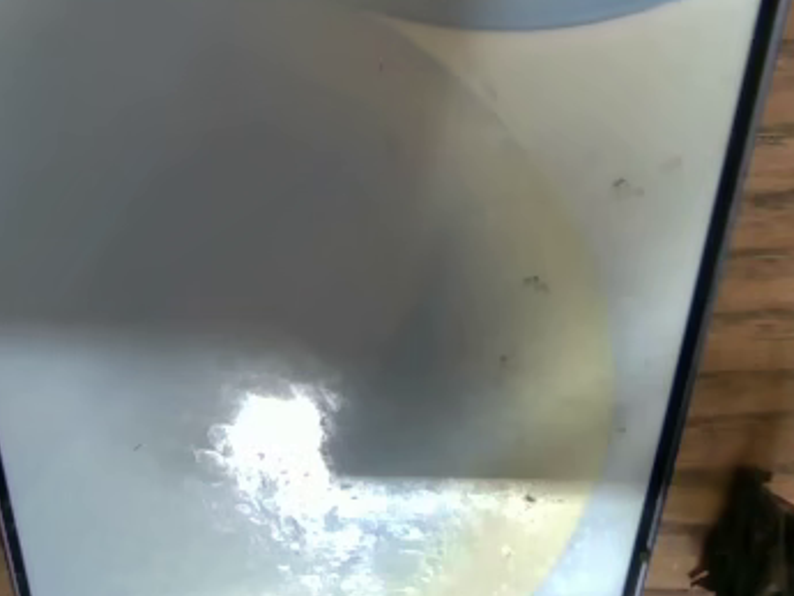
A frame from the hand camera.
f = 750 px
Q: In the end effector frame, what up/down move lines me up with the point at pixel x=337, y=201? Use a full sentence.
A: According to the wrist camera, the point at pixel x=337, y=201 sits relative to the claw's center line at 0.045 metres up.
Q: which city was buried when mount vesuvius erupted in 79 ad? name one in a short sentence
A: pompeii was buried by the eruption.
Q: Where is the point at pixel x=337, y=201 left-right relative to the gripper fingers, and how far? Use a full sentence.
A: The lateral offset of the point at pixel x=337, y=201 from the gripper fingertips is 0.003 metres right.
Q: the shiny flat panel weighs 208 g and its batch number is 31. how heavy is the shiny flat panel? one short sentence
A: it weighs 208 g.
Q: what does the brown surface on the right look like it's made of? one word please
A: wood
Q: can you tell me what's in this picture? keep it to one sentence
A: a close-up of a shiny, pale flat panel with a dark edge, showing a bright glare and some small specks, lying on a brown grained surface.
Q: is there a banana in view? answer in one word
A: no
